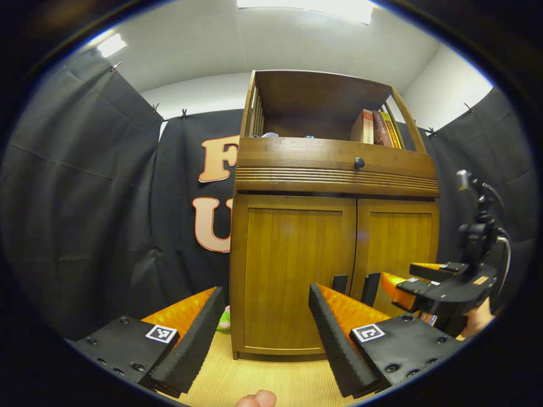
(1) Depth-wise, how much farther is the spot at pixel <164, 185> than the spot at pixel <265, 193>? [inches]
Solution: 20.8 inches
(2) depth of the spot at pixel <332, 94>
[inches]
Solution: 26.2 inches
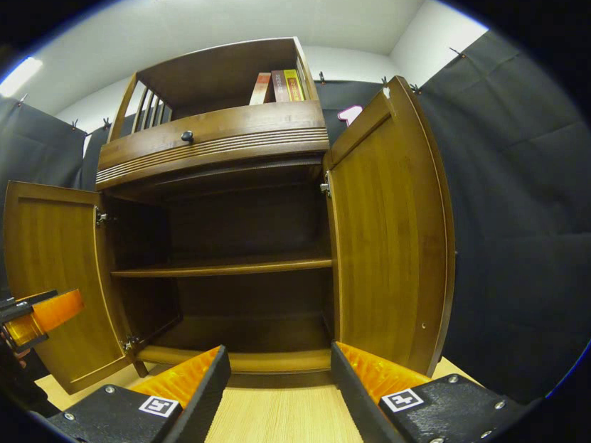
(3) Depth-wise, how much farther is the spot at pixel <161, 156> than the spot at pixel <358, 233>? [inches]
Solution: 4.8 inches
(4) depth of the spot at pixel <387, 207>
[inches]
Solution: 9.3 inches
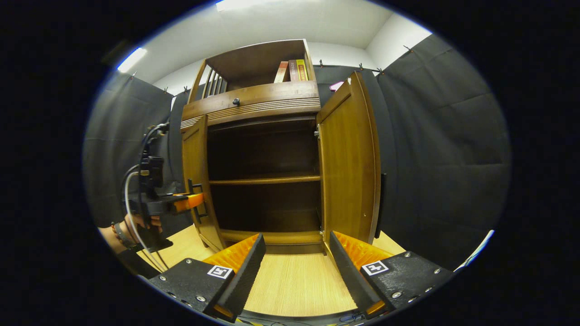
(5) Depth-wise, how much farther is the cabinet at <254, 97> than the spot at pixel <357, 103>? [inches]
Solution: 11.5 inches
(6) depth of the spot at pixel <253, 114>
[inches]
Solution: 18.9 inches
